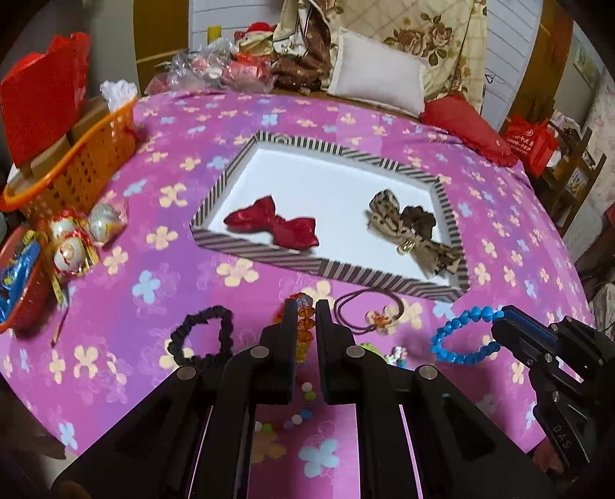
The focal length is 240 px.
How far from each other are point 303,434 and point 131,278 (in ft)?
0.82

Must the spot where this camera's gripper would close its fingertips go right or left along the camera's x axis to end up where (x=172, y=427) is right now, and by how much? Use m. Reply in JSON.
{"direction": "left", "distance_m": 0.034}

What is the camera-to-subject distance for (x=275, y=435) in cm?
16.0

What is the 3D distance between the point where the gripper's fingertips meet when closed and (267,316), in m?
0.11

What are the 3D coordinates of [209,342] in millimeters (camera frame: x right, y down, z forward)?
(-91, 88, 203)

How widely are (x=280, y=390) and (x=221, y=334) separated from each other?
15.7cm

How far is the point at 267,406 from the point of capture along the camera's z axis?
0.574 feet

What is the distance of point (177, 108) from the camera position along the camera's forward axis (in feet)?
1.60

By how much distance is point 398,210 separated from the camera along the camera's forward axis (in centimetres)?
28.6

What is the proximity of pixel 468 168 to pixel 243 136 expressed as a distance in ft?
1.89

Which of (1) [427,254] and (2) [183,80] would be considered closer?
(1) [427,254]

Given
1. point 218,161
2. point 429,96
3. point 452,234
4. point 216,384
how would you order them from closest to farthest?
point 216,384
point 452,234
point 218,161
point 429,96

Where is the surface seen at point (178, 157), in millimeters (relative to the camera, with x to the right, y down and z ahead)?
(-233, -174, 369)

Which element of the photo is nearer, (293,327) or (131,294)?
(293,327)

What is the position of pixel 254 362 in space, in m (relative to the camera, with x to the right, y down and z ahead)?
(-0.017, 0.038, 0.074)

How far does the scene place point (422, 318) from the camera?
0.24m

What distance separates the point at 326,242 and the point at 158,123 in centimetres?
50.6

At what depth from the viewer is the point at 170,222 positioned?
0.921 feet

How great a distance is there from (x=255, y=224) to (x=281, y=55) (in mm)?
815

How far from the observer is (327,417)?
0.17m

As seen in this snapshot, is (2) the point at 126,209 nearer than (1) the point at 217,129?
Yes

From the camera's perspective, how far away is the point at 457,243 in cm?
27.7

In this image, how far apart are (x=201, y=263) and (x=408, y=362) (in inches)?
9.86

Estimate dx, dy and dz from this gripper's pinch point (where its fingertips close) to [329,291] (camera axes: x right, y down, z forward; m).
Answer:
(0.028, 0.009, 0.122)

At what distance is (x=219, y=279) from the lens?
24.4 centimetres

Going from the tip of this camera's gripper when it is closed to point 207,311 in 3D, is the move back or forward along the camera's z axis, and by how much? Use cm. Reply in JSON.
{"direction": "forward", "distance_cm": 8.1}

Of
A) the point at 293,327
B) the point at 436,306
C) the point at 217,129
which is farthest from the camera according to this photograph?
the point at 217,129
